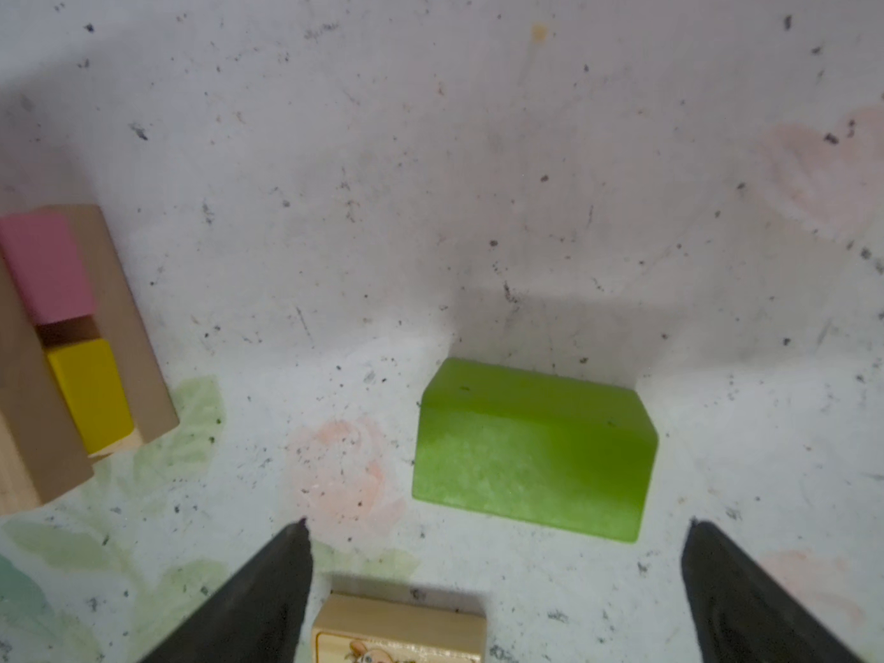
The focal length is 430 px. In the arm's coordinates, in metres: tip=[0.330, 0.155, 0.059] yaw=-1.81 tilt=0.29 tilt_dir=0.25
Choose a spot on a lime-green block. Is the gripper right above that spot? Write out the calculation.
Lime-green block: pixel (535, 447)
Going straight down, the gripper lands at: (502, 498)
Gap right in the image ~ 0.008 m
Gap up in the image ~ 0.013 m
Image right, in the arm's axes = (cos(yaw), sin(yaw)) = (cos(-1.81), sin(-1.81)) = (-0.237, -0.972)
Image up, in the arm's axes = (-sin(yaw), cos(yaw)) = (0.972, -0.237)
Move = gap right * image right + gap up * image up = 0.008 * (-0.237, -0.972) + 0.013 * (0.972, -0.237) = (0.011, -0.011) m
Target = tip + move = (0.330, 0.155) + (0.011, -0.011) = (0.341, 0.144) m
Length of the move = sqrt(0.011**2 + (-0.011)**2) = 0.016 m
Lined up (within 0.02 m)? 0.016 < 0.02, so yes
